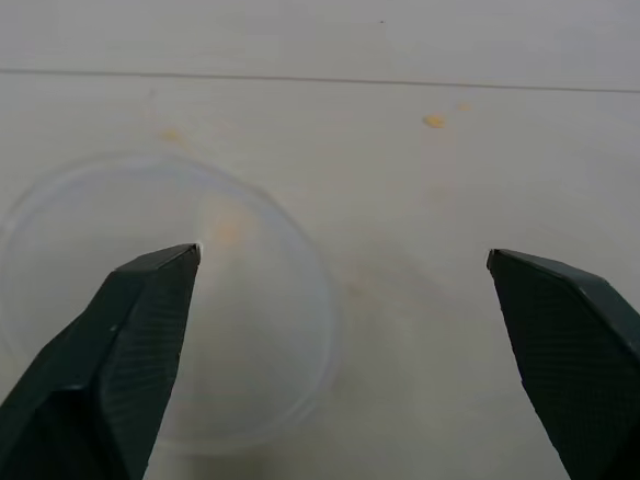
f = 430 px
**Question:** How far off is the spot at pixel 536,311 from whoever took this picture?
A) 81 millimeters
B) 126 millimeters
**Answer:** A

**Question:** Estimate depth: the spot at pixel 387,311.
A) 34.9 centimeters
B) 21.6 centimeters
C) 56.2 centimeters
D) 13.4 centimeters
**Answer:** D

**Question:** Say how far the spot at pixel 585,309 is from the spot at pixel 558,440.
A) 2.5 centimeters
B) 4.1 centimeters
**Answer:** A

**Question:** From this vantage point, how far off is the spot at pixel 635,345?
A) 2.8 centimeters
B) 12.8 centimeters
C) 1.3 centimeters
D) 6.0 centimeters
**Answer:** D

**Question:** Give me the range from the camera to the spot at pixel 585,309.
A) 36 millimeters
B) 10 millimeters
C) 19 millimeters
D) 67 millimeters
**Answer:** D

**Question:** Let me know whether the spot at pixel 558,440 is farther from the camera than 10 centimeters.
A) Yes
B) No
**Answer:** B

